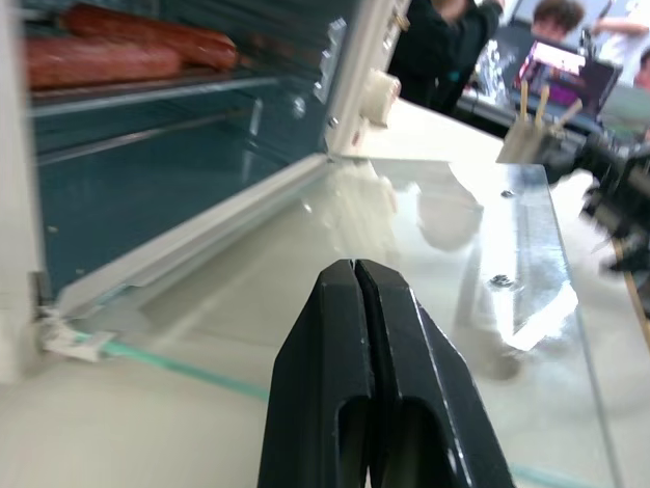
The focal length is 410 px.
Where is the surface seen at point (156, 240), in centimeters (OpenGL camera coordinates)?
(-7.9, 0.2, -19.2)

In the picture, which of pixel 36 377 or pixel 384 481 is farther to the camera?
pixel 36 377

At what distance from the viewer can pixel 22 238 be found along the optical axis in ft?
0.429

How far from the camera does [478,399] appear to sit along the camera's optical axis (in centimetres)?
6.2

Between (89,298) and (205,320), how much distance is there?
54mm

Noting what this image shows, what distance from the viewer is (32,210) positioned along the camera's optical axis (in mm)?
128

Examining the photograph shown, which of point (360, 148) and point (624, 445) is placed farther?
point (360, 148)

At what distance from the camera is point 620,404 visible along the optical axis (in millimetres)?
234

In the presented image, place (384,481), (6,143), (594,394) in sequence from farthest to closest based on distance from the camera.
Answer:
(594,394) → (6,143) → (384,481)

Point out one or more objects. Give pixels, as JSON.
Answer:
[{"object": "sausage tray", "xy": [149, 92]}]

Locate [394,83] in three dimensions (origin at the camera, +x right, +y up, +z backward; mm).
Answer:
(61, 143, -364)

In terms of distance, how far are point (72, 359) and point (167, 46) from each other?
20.9 cm

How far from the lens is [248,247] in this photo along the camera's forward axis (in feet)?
0.836

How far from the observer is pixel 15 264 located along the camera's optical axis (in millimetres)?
134

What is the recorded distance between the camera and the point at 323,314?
6.9 centimetres

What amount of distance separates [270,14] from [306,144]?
0.366 feet

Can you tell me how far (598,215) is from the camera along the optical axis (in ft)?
1.061

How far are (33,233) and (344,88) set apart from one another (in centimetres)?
27.4
